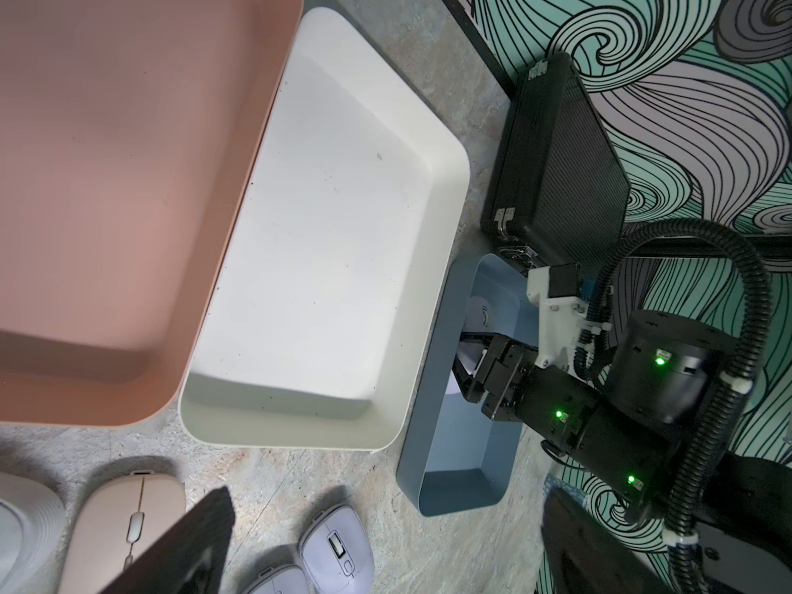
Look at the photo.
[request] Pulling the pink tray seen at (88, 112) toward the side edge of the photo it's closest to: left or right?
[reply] Left
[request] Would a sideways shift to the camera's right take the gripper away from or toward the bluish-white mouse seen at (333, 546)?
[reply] Away from
